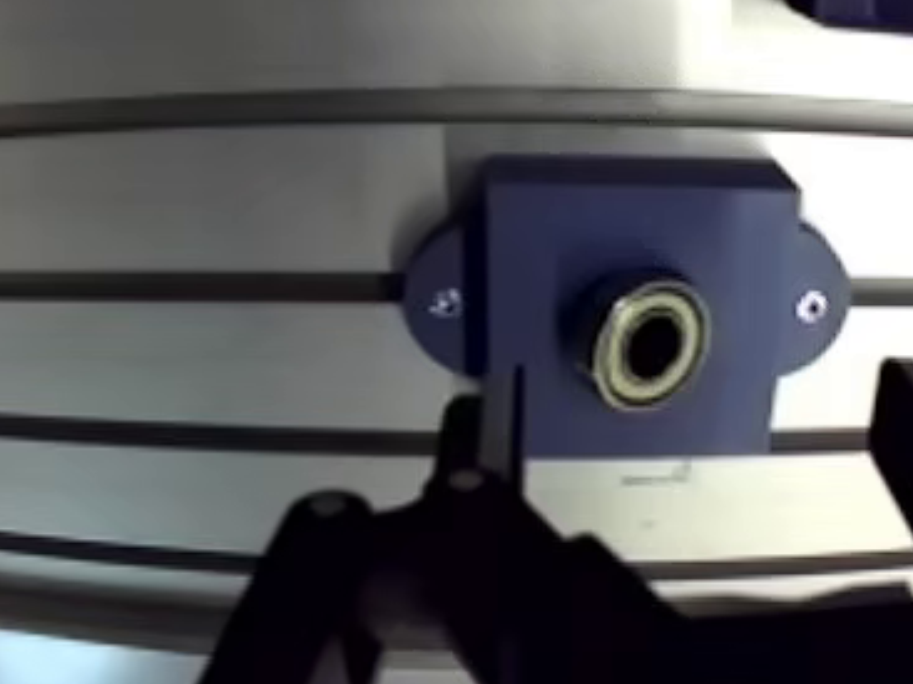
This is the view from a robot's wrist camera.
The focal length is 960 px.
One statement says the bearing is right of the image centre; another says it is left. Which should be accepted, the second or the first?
the first

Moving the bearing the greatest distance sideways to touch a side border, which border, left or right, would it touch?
left

